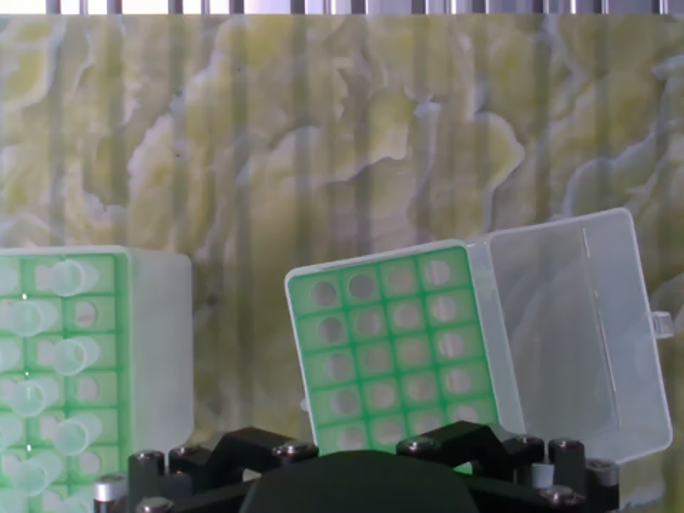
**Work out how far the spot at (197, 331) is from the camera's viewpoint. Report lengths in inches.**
16.8 inches

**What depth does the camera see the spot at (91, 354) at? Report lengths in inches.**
11.4 inches

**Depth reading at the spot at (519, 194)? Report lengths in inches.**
16.6 inches

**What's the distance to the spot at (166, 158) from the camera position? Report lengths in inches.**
16.7 inches

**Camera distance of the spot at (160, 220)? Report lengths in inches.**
16.8 inches

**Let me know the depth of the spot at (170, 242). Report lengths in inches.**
16.8 inches

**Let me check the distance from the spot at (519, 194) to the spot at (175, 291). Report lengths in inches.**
9.0 inches

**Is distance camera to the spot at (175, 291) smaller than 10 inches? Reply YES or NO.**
NO

